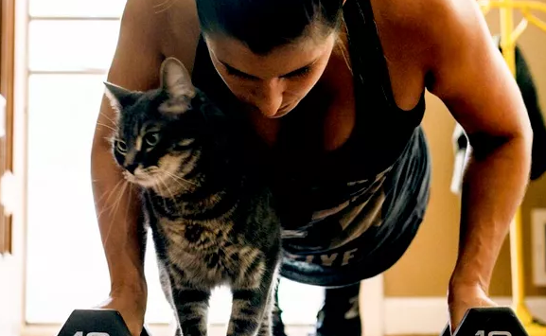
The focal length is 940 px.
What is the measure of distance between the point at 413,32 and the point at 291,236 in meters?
0.47

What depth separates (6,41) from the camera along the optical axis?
2.97m

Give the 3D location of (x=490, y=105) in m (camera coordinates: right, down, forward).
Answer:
(0.30, -0.09, 1.28)

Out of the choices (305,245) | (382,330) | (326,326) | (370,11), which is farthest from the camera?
(382,330)

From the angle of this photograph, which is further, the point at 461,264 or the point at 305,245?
the point at 305,245

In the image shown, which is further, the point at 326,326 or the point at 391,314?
the point at 391,314

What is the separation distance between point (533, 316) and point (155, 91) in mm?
1983

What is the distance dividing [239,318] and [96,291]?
2.15 m

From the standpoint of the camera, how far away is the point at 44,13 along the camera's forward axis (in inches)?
130

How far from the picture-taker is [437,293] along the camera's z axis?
9.60 ft

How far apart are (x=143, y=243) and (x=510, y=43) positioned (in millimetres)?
1534

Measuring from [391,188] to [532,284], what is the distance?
156 cm

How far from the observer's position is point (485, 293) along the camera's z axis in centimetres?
125

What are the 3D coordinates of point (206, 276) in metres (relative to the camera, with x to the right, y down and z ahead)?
(-0.08, 0.14, 1.21)

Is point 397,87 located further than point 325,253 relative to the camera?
No

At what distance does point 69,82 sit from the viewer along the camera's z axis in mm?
3263

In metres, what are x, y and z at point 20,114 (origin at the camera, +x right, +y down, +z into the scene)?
(-0.83, -0.18, 3.14)

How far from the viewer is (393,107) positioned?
126 centimetres

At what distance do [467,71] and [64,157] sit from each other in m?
2.27

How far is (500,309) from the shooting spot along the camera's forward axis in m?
1.11

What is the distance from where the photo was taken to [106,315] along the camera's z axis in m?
1.13

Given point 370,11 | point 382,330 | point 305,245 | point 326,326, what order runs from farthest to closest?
point 382,330 → point 326,326 → point 305,245 → point 370,11

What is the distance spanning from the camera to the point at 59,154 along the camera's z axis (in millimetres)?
3278
